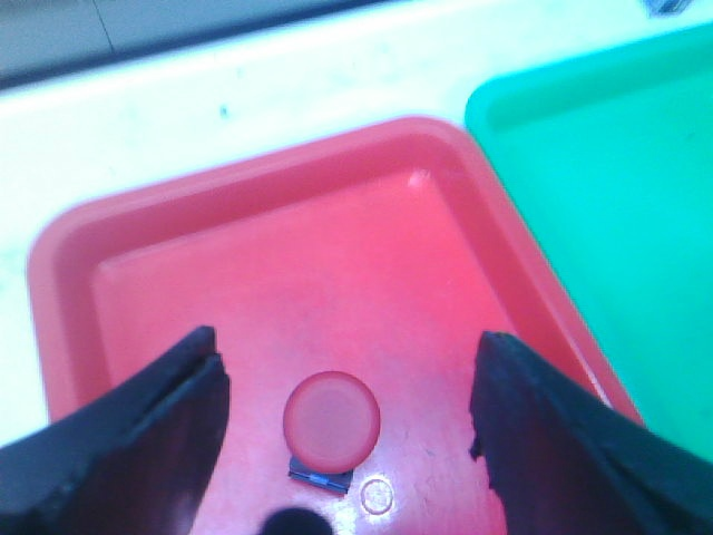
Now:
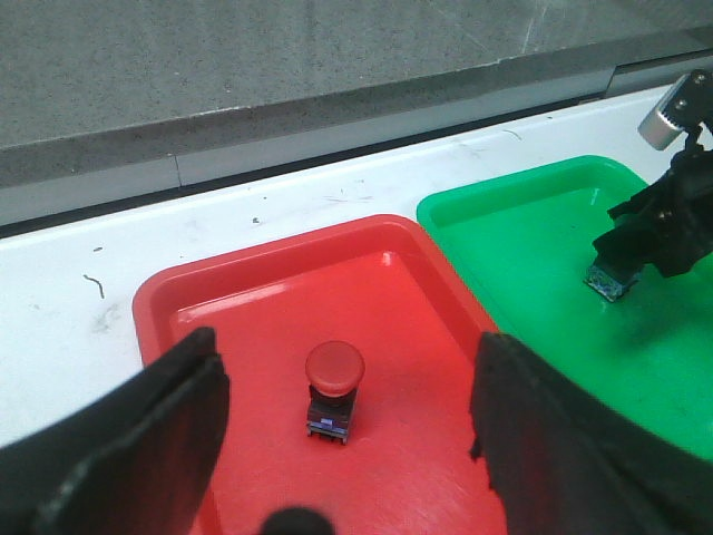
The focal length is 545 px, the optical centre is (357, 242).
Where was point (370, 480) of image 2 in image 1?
out of view
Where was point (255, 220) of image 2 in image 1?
[224, 110]
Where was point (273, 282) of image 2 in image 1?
[246, 218]
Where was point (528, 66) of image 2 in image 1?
out of view
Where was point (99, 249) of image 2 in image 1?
out of view
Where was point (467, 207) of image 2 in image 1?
[540, 101]
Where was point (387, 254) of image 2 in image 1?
[417, 173]
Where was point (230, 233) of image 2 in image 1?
[184, 131]
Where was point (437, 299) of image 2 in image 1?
[490, 256]
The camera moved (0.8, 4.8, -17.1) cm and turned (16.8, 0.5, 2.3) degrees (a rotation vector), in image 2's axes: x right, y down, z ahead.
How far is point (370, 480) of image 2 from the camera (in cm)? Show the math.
Same point in image 1: out of view, so can't triangulate
Depth by eye ≈ 37.1 cm
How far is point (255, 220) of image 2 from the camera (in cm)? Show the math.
Same point in image 1: (224, 110)
Lens distortion: small
Corrected for the turn = (224, 110) rotated by (-16.8, -0.5, -2.3) degrees = (220, 278)
Disparity in y = 278 - 220 = 58 px
Pixels from centre = 278 - 242 = 36 px
Depth = (focal length · move down - pixels from centre · move ahead) / disparity = (545 · 4.8 - 36 · (-17.1)) / 58 = (2616 - (-615.6)) / 58 = 3231.6 / 58 = 55.7 cm
